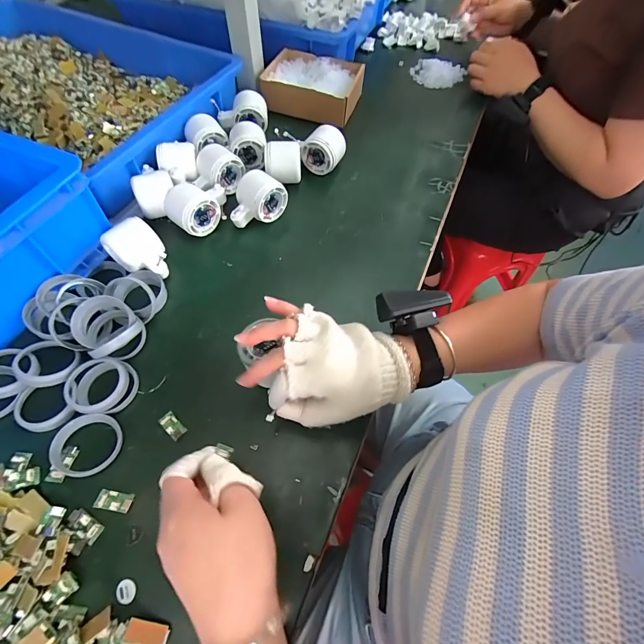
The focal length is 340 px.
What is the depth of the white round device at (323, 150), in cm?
54.2
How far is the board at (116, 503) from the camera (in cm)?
30.9
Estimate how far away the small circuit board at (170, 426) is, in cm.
35.0
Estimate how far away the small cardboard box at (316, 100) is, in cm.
64.1
